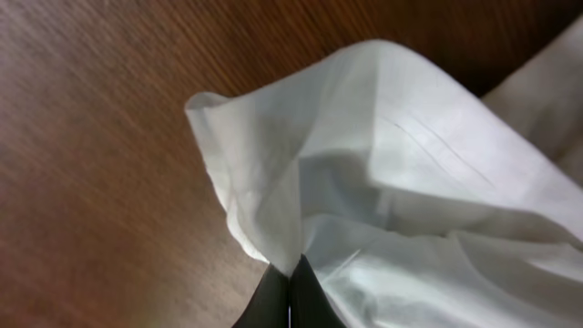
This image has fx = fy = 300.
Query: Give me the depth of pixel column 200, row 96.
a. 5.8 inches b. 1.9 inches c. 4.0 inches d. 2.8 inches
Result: c.
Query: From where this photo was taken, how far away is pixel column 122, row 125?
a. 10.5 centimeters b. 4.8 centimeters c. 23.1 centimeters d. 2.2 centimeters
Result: a.
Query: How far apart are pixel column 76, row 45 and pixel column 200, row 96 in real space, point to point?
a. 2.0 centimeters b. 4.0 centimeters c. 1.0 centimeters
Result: b.
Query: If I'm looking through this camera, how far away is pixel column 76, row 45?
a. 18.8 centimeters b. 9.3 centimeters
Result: b.
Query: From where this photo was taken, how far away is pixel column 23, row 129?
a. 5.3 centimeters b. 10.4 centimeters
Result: b.
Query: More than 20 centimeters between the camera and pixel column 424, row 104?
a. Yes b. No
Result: b.
